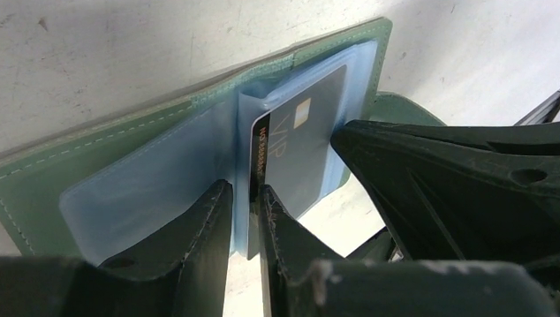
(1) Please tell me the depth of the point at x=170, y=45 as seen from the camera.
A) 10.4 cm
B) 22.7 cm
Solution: A
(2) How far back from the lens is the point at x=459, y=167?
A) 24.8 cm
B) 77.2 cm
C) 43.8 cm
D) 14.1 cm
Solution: D
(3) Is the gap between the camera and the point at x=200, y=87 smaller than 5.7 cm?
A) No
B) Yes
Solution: A
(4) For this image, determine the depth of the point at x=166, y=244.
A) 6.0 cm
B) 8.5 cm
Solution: B
